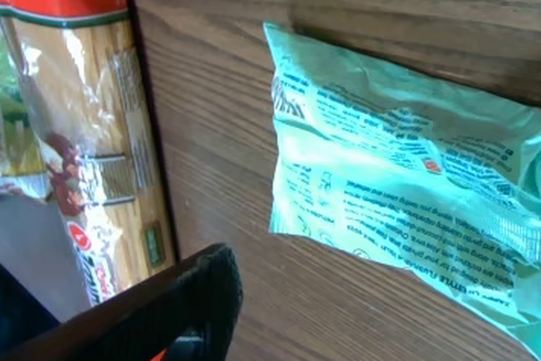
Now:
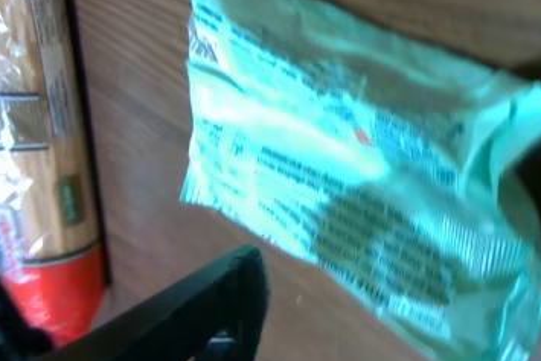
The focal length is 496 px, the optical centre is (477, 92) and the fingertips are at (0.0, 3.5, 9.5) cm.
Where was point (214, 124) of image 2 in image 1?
[303, 166]
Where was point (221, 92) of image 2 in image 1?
[308, 140]
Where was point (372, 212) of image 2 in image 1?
[444, 223]
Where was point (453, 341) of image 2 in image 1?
[519, 314]
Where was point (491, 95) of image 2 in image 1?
[530, 125]
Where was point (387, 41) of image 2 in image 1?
[439, 88]
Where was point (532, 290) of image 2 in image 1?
out of view
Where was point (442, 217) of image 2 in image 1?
[501, 221]
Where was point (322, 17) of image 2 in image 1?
[383, 73]
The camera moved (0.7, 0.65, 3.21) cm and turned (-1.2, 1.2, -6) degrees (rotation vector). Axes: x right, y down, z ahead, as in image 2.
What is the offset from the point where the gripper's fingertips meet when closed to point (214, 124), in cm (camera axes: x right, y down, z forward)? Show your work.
Match in image 1: (303, 166)
Lens distortion: small
Corrected for the turn = (303, 166) rotated by (1.2, -1.2, 6) degrees = (285, 137)
Parallax in x = 285 - 214 = 71 px
Pixels from centre = 285 - 477 = -192 px
Depth = (focal length * move right - pixels from centre * move ahead) / parallax = (496 * 0.7 - (-192) * 3.21) / 71 = (347.2 - (-616.32)) / 71 = 963.52 / 71 = 13.6 cm
Right of the camera = (x - centre x) * depth / focal length = (214 - 477) * 13.6 / 496 = -7.2 cm
Down from the camera = (y - centre y) * depth / focal length = (124 - 92) * 13.6 / 496 = 0.9 cm
From the fingertips = (right, down, depth) - fingertips = (-7.2, 0.9, 13.6) - (0.0, 3.5, 9.5) = (-7.2, -2.6, 4.1) cm
Between the fingers? no
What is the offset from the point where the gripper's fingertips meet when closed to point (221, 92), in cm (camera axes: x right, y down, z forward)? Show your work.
Match in image 1: (308, 140)
Lens distortion: small
Corrected for the turn = (308, 140) rotated by (1.2, -1.2, 6) degrees = (293, 111)
Parallax in x = 293 - 221 = 72 px
Pixels from centre = 293 - 477 = -184 px
Depth = (focal length * move right - pixels from centre * move ahead) / parallax = (496 * 0.7 - (-184) * 3.21) / 72 = (347.2 - (-590.64)) / 72 = 937.84 / 72 = 13.0 cm
Right of the camera = (x - centre x) * depth / focal length = (221 - 477) * 13.0 / 496 = -6.7 cm
Down from the camera = (y - centre y) * depth / focal length = (92 - 92) * 13.0 / 496 = 0.0 cm
From the fingertips = (right, down, depth) - fingertips = (-6.7, 0.0, 13.0) - (0.0, 3.5, 9.5) = (-6.7, -3.5, 3.5) cm
Between the fingers? no
